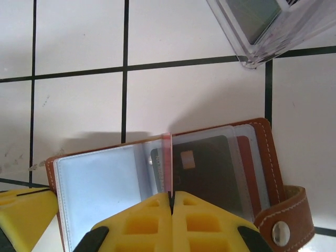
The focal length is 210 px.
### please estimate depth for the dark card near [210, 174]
0.121m

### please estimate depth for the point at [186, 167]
0.125m

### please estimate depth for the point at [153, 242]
0.057m

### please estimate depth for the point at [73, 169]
0.147m

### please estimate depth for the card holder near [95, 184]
0.147m

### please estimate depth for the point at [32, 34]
0.195m

